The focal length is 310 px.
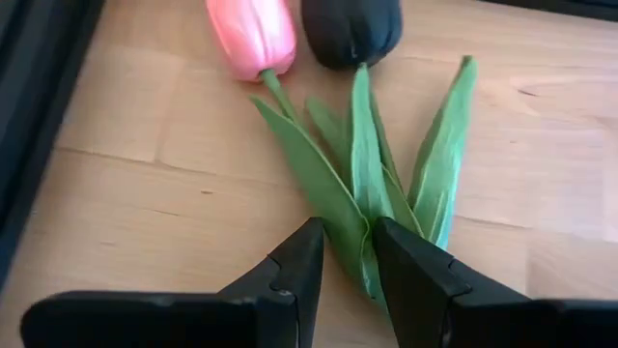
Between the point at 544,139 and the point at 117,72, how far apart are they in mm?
187

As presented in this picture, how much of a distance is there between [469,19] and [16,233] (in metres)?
0.211

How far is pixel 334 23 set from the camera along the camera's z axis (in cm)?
11.7

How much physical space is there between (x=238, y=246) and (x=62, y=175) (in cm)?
7.8

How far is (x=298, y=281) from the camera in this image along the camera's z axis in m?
0.064

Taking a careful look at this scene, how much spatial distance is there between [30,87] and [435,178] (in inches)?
6.17

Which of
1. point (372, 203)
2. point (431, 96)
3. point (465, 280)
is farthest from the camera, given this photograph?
point (431, 96)

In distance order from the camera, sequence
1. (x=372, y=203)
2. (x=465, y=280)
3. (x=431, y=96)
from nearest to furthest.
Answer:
(x=465, y=280) → (x=372, y=203) → (x=431, y=96)

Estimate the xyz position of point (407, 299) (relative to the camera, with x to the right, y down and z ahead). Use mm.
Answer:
(22, 29, 73)

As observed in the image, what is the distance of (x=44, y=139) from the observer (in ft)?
0.408

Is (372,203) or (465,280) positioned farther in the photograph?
(372,203)

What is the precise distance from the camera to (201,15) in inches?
5.50

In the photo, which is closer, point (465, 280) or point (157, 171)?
point (465, 280)

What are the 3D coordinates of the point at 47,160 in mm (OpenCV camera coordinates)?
(-108, -6, 126)

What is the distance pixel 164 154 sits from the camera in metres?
0.128

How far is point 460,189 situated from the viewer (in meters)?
0.129

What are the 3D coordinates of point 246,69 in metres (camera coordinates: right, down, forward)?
(-0.026, -0.042, 0.123)

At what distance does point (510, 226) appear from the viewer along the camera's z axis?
0.127 metres

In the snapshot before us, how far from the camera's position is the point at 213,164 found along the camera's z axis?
0.128 metres

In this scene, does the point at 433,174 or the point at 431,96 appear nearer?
the point at 433,174

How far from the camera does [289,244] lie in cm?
8.0

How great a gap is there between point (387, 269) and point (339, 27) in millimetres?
88

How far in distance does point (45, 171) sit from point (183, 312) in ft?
0.431
